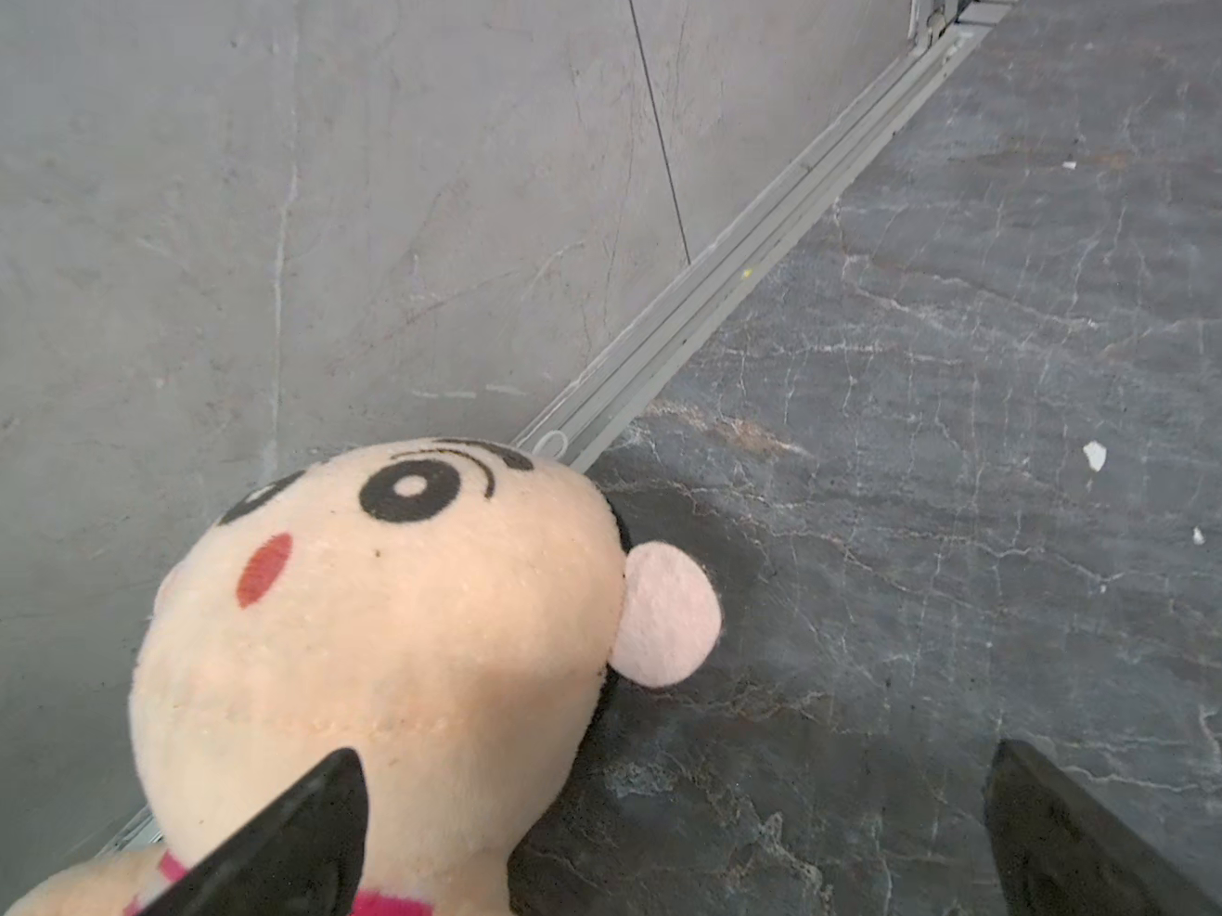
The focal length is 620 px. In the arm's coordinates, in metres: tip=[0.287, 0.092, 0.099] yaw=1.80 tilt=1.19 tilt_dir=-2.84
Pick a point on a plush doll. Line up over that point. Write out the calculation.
Plush doll: at (404, 609)
Going straight down, the gripper lands at: (738, 881)
Error right in the picture ≈ -0.056 m
Error up in the picture ≈ 0.035 m
Picture right, in the arm's axes = (cos(yaw), sin(yaw)) = (cos(1.80), sin(1.80)) = (-0.227, 0.974)
Picture up, in the arm's axes = (-sin(yaw), cos(yaw)) = (-0.974, -0.227)
Move = error right × picture right + error up × picture up = -0.056 × (-0.227, 0.974) + 0.035 × (-0.974, -0.227) = (-0.021, -0.062) m
Target = tip + move = (0.287, 0.092) + (-0.021, -0.062) = (0.266, 0.030) m
Length of the move = √((-0.021)² + (-0.062)²) = 0.065 m
Lined up to begin with (within 0.02 m)? 0.065 ≥ 0.02, so no
